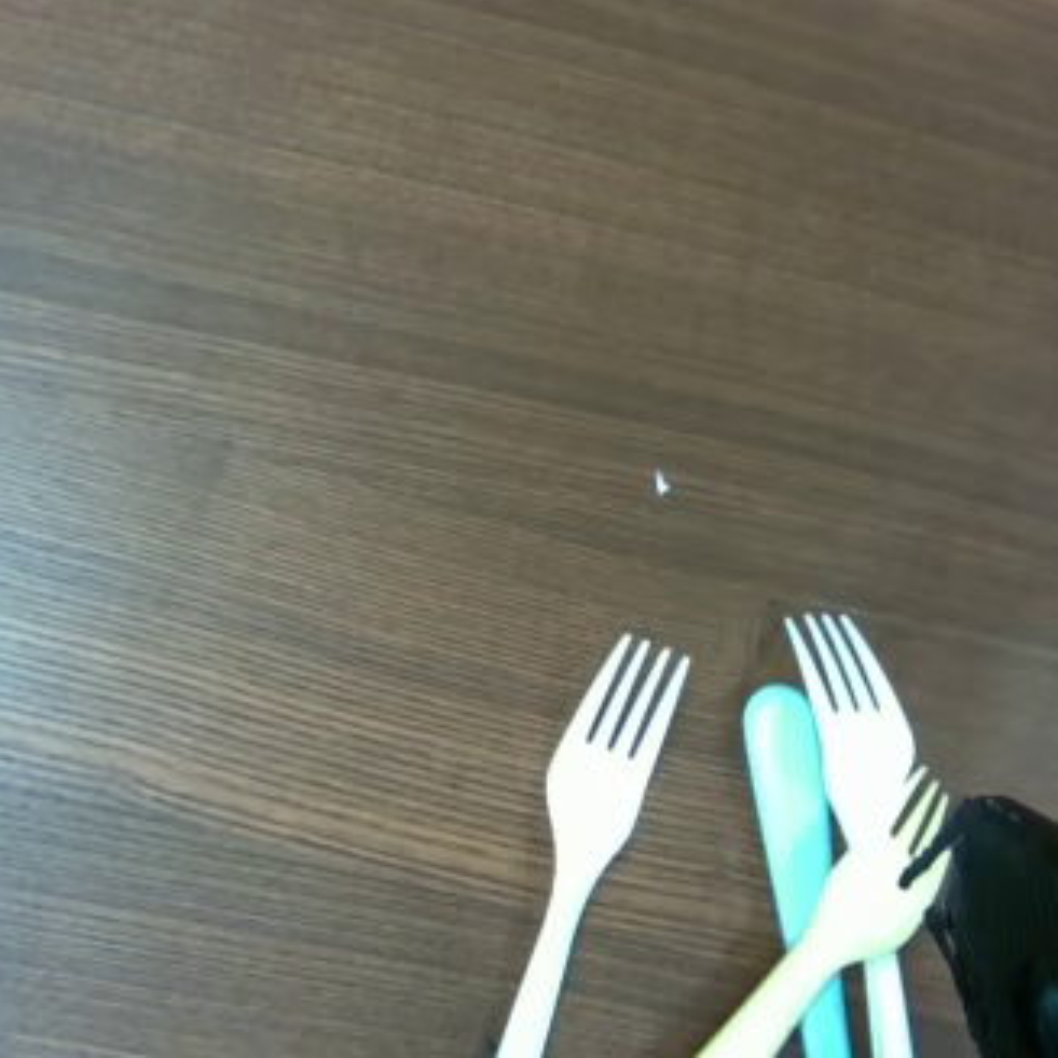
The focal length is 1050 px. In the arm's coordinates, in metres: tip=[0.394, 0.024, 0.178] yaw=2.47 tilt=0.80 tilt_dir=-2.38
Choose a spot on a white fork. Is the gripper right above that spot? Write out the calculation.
White fork: pixel (609, 745)
Spot straight below the gripper: (352, 844)
Offset right in the picture ≈ 0.071 m
Offset up in the picture ≈ 0.027 m
Picture right, in the arm's axes = (cos(yaw), sin(yaw)) = (cos(2.47), sin(2.47)) = (-0.783, 0.622)
Picture up, in the arm's axes = (-sin(yaw), cos(yaw)) = (-0.622, -0.783)
Move = offset right × picture right + offset up × picture up = 0.071 × (-0.783, 0.622) + 0.027 × (-0.622, -0.783) = (-0.072, 0.023) m
Target = tip + move = (0.394, 0.024) + (-0.072, 0.023) = (0.322, 0.047) m
Distance to move = √((-0.072)² + 0.023²) = 0.076 m
Lined up (within 0.02 m)? 0.076 ≥ 0.02, so no
